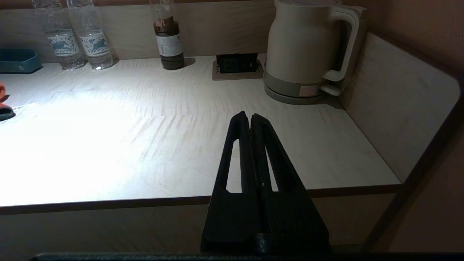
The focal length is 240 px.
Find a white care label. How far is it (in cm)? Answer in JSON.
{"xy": [169, 45], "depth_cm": 61.3}
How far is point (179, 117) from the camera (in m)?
0.470
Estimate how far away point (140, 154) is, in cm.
38.8
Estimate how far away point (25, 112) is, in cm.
49.9
